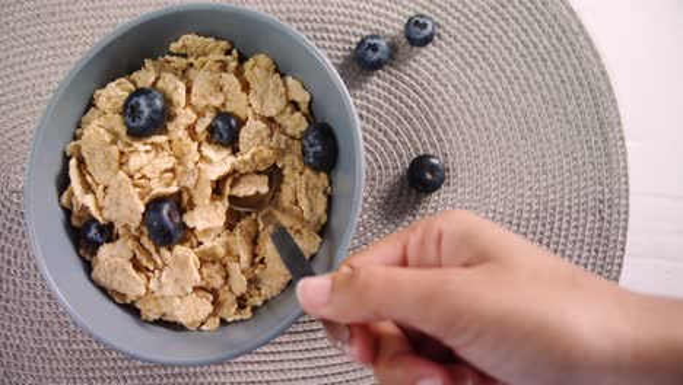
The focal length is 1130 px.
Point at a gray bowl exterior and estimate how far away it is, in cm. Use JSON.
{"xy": [54, 180], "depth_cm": 48.1}
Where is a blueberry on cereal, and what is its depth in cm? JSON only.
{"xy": [145, 113], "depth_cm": 46.8}
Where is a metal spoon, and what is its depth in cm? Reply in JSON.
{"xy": [286, 245], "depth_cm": 45.9}
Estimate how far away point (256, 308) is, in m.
0.49
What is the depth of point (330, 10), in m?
0.52
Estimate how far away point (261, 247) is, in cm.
47.9
